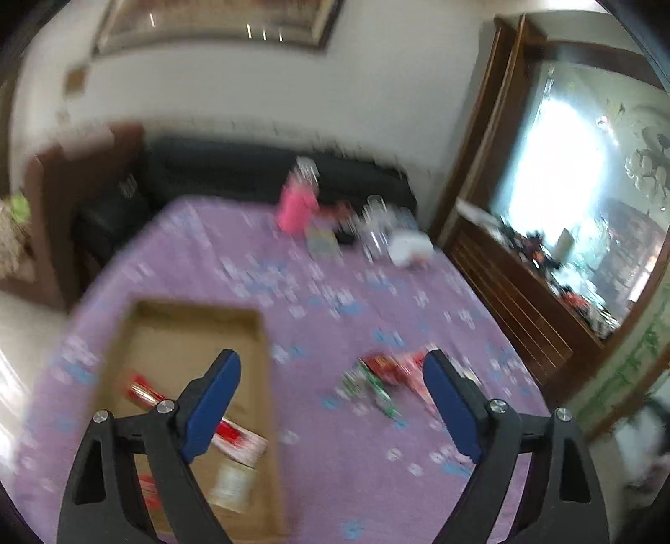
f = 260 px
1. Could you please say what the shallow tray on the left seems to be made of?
Brown cardboard, it seems.
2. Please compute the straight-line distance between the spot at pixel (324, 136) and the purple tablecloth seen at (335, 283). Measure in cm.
About 141.8 cm
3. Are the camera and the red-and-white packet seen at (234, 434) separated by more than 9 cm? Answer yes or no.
Yes
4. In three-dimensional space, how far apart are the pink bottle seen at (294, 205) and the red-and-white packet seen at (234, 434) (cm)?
About 52.9 cm
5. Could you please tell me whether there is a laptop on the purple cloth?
No, there is no laptop on the purple cloth.
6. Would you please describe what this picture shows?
A two-fingered gripper reaches over a purple floral cloth holding a shallow tray of packets, some shiny red and green wrappers and a pink bottle, with a dark sofa and a wood-framed mirror in the background.
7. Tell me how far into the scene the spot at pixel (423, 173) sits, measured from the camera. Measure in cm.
About 180.0 cm
